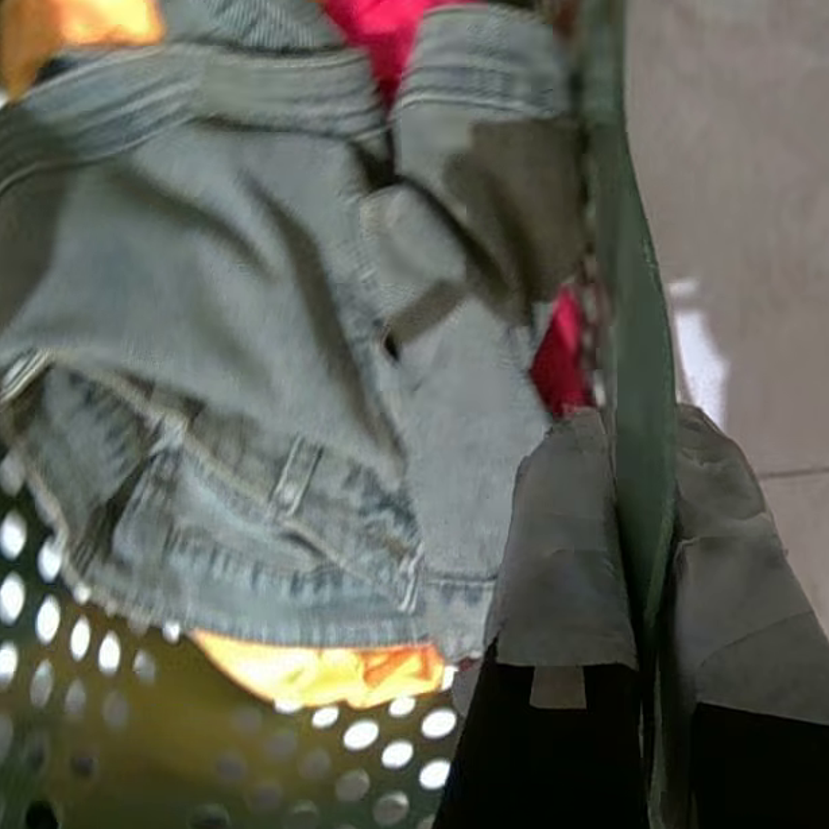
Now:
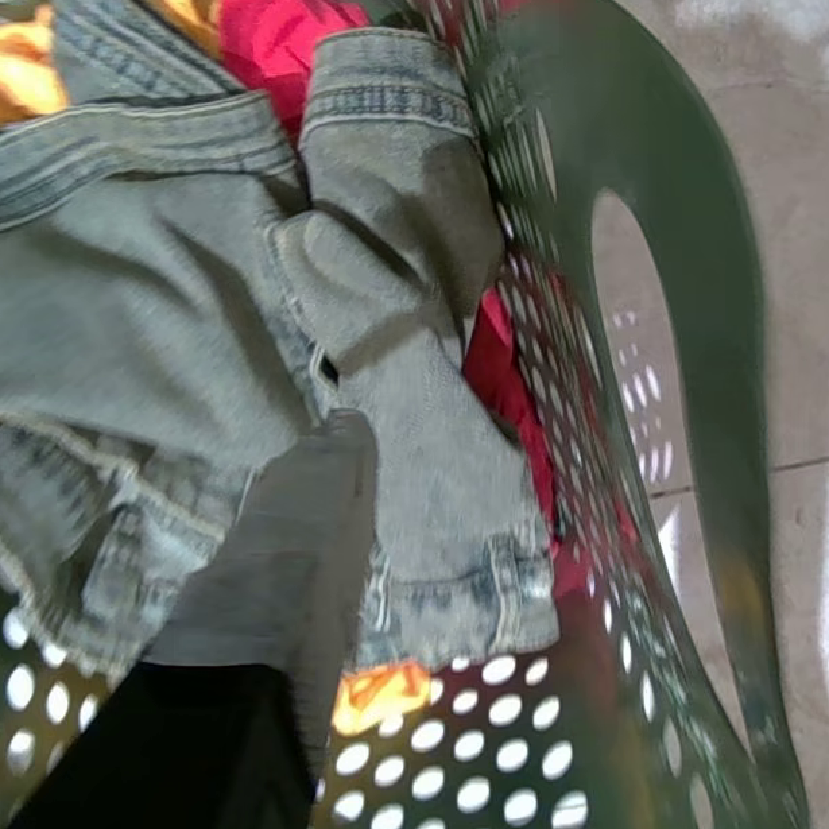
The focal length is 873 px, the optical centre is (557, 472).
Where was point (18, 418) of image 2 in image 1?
[77, 362]
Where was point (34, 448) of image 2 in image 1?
[86, 390]
